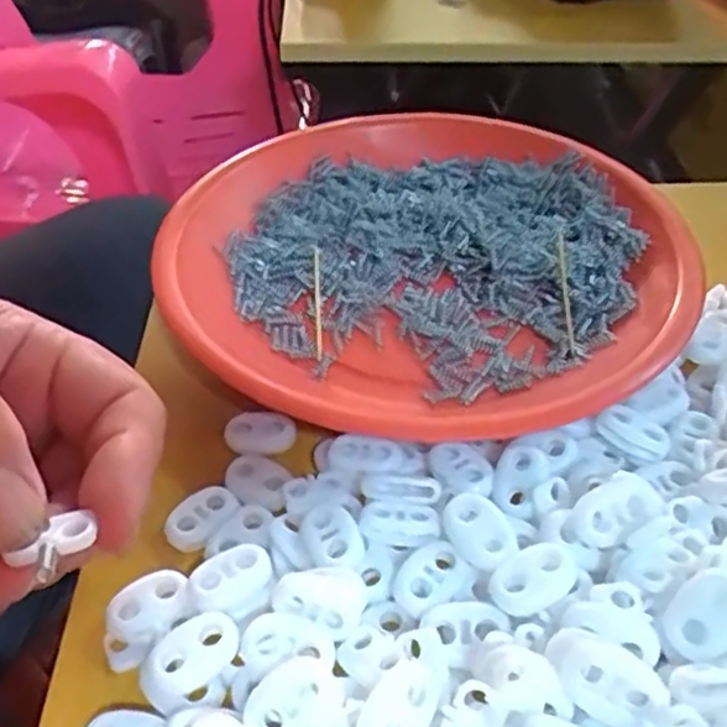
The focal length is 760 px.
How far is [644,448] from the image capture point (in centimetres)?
21.8

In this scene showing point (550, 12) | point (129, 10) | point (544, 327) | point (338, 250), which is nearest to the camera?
point (544, 327)

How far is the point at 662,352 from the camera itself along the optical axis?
231 millimetres

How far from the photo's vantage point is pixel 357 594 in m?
0.19

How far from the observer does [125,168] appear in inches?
24.88

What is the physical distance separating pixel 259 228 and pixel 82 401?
0.15 metres

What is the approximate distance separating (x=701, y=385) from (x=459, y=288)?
93 mm

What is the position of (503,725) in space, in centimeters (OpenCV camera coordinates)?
(3.0, 7.7, 16.2)

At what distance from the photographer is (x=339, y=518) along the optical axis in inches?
8.09

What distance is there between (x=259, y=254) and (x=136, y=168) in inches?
14.52

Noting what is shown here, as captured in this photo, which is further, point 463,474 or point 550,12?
point 550,12

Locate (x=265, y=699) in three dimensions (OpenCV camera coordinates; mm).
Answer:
(-22, 75, 170)

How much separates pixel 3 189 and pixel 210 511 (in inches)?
28.32

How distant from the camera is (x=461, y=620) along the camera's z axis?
184 millimetres

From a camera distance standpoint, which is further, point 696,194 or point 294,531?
point 696,194

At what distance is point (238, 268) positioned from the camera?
0.30 metres

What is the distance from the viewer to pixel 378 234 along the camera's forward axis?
1.020 ft

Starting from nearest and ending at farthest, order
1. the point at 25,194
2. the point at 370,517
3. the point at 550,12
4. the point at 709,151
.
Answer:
the point at 370,517, the point at 550,12, the point at 709,151, the point at 25,194

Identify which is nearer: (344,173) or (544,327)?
(544,327)

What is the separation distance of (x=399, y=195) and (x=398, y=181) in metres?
0.02

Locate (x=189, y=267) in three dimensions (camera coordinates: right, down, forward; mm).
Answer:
(-66, -36, 288)

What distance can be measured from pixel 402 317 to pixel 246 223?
83mm

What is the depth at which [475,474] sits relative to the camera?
21.8 cm
